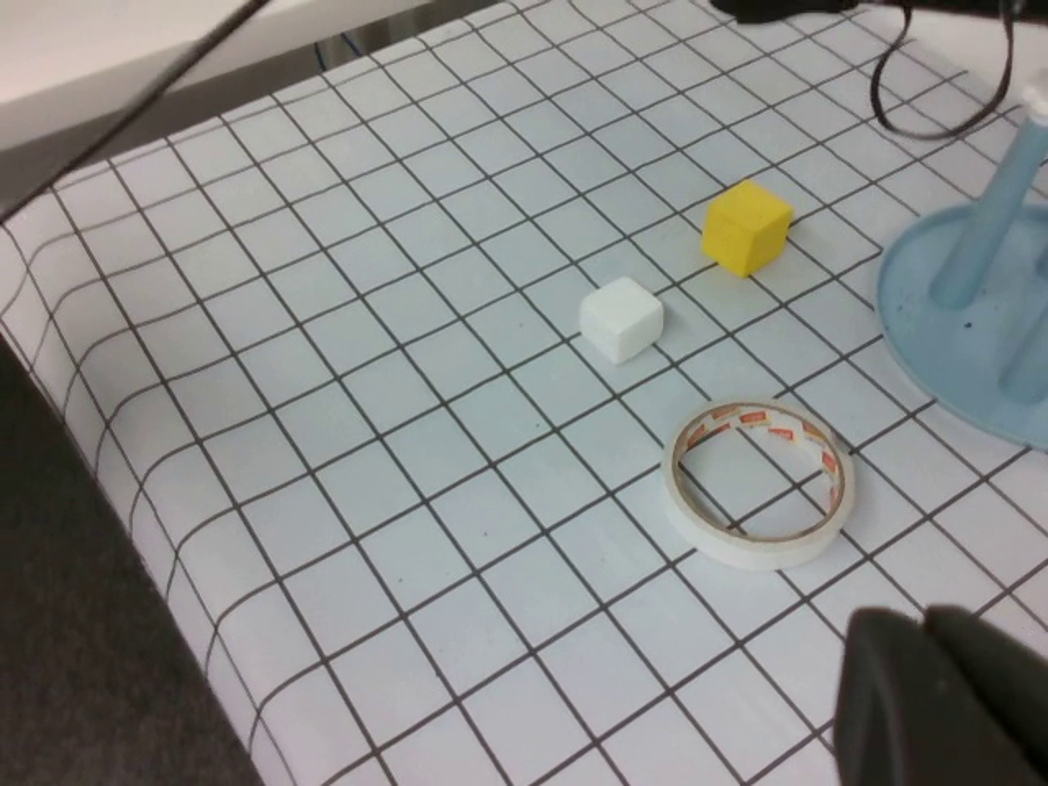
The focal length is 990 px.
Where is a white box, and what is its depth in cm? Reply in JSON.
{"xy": [619, 315], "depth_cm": 53.0}
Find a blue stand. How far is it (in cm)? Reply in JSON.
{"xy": [962, 287], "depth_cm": 55.1}
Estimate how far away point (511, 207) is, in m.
0.625
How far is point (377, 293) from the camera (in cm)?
58.0
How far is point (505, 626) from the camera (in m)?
0.452
